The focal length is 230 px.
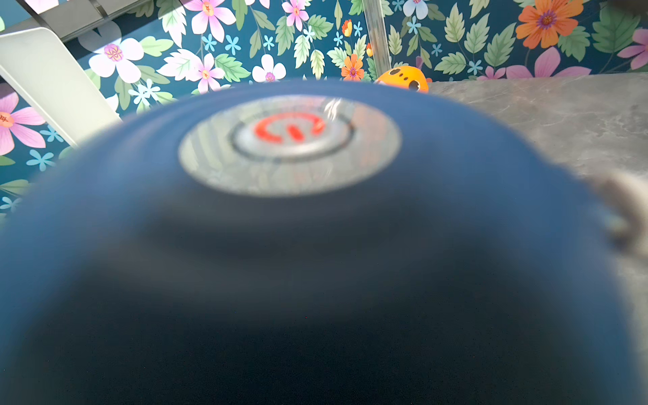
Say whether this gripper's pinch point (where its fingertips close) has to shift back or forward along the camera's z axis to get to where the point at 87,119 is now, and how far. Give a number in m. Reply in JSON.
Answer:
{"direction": "forward", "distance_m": 0.207}

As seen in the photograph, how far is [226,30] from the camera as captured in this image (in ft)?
1.54

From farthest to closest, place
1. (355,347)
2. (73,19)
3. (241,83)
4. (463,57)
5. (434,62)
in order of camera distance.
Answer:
(434,62) → (463,57) → (241,83) → (73,19) → (355,347)

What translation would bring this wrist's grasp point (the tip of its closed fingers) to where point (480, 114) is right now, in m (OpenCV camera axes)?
(0.301, -0.202, 0.311)

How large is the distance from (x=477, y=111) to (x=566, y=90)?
12.3cm

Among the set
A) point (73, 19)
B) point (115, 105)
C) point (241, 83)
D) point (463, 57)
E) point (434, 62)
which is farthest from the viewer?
point (434, 62)

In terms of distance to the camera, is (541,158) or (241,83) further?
(241,83)

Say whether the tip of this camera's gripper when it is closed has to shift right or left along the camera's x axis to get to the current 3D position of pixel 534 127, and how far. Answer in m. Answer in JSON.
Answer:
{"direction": "right", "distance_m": 0.344}

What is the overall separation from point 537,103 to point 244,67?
563mm

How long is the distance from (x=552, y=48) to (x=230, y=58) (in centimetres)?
64.1

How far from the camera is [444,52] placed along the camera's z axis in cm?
57.4

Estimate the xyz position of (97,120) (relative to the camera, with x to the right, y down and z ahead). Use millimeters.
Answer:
(-298, -108, 312)

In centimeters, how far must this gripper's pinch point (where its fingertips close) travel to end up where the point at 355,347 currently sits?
2.5

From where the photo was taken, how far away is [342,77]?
2.099ft

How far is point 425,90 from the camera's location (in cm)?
43.3

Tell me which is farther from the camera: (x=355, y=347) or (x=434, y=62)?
(x=434, y=62)

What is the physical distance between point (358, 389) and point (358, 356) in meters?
0.01

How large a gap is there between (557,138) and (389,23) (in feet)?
1.68

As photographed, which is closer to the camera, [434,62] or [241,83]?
[241,83]

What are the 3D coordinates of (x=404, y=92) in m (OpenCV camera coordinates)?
(0.165, -0.190, 0.410)

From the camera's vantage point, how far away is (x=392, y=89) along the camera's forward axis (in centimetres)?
39.6

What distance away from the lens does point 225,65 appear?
1.600 ft

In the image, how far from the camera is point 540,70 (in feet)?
1.51

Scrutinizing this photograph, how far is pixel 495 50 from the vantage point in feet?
1.64

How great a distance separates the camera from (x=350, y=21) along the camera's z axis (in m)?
0.60

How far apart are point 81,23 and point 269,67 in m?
0.32

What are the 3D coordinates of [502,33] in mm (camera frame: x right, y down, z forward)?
(398, -335, 474)
